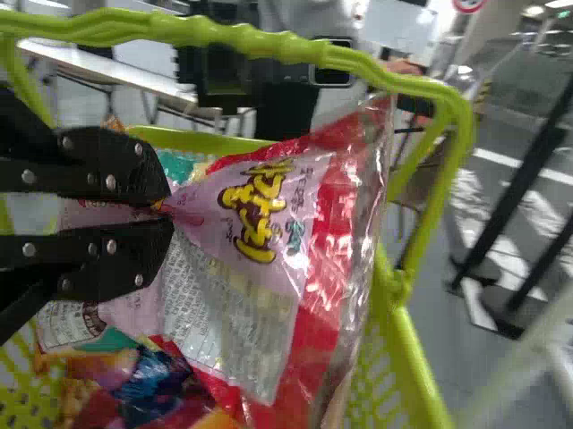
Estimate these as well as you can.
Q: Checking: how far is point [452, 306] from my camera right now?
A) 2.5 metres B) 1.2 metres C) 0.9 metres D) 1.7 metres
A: D) 1.7 metres
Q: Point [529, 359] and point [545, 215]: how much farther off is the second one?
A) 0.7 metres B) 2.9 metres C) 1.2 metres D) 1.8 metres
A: B) 2.9 metres
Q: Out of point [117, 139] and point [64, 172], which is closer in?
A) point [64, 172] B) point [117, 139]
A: A) point [64, 172]
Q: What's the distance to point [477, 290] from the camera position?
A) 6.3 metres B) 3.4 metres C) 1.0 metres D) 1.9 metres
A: D) 1.9 metres
